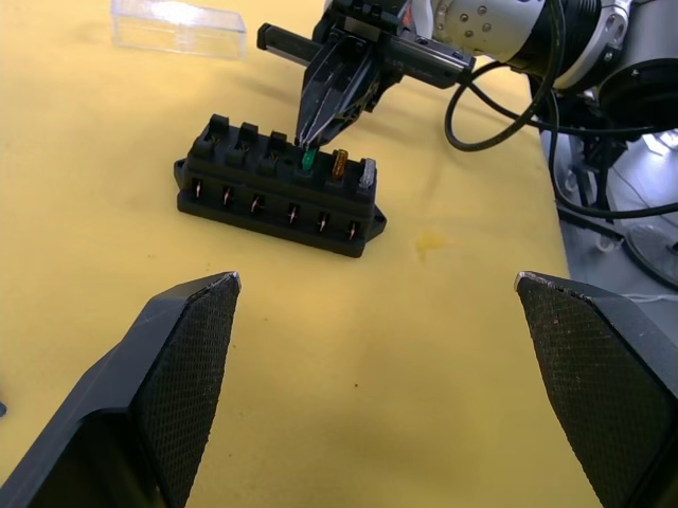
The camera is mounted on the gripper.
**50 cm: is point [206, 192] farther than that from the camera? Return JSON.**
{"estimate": false}

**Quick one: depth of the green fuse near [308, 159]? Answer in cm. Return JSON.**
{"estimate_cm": 20.2}

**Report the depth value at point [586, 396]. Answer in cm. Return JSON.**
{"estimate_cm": 7.5}

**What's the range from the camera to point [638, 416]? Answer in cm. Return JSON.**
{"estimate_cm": 6.3}

